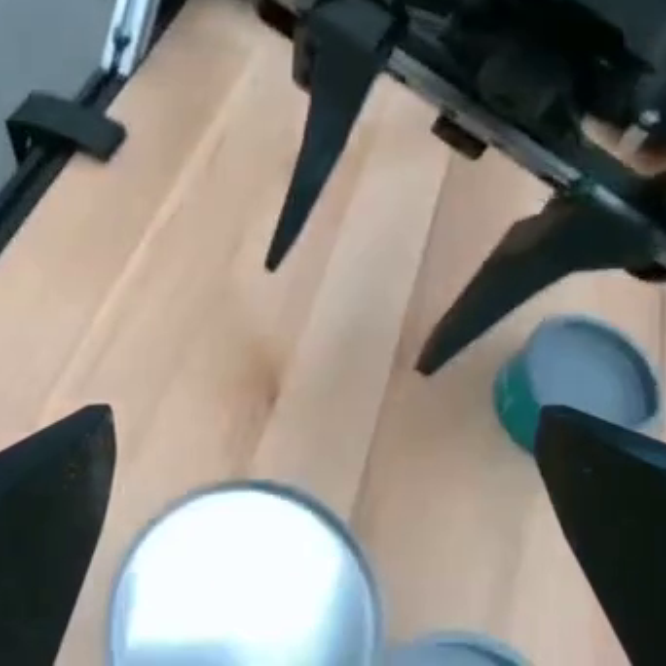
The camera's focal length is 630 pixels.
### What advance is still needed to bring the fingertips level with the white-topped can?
Approximately 3cm.

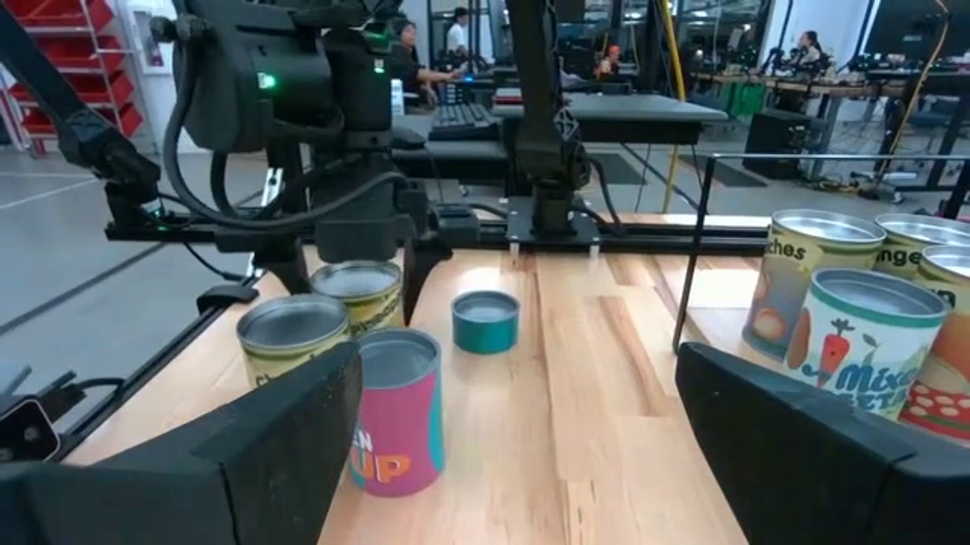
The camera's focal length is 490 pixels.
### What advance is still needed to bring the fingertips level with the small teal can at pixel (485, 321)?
Approximately 30cm.

